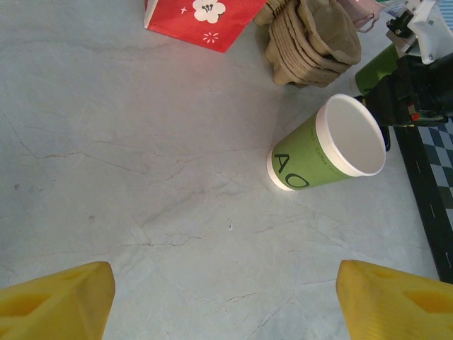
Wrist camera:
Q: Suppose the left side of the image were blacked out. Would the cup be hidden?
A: No.
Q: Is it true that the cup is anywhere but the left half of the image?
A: Yes.
